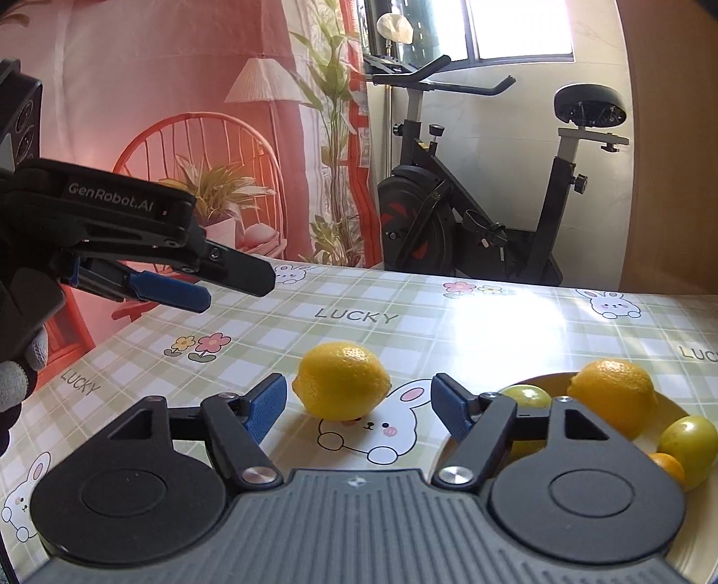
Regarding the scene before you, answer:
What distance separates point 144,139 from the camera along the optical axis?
1.612ft

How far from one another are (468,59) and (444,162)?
494mm

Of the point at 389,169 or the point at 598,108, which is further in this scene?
the point at 389,169

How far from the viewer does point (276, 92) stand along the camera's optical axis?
67.3cm

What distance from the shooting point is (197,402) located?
251 mm

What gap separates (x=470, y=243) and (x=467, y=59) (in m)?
0.835

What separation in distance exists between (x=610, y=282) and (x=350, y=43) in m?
1.270

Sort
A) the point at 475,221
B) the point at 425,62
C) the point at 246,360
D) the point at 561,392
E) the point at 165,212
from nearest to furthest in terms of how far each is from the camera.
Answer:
the point at 165,212, the point at 561,392, the point at 246,360, the point at 475,221, the point at 425,62

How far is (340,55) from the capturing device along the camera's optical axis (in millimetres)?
829

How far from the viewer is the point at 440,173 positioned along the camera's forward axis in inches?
40.79

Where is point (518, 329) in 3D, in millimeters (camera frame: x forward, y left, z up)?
(298, -159, -30)

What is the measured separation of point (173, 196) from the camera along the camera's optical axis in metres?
0.099

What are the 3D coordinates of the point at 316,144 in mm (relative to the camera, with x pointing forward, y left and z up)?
(839, 103, 414)

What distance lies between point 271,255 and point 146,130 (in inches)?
15.75

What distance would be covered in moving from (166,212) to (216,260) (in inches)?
1.66

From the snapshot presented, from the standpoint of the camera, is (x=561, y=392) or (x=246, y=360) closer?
(x=561, y=392)

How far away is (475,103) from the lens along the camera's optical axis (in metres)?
1.087

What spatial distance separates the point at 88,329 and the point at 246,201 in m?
0.427

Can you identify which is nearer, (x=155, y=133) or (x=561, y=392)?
(x=561, y=392)

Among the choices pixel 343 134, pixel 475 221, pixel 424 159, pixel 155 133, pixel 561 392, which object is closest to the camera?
pixel 561 392

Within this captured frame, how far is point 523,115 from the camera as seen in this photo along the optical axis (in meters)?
0.968

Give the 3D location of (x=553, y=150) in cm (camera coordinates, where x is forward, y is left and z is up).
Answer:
(95.0, -70.0, 51.9)

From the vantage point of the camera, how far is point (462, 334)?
303mm
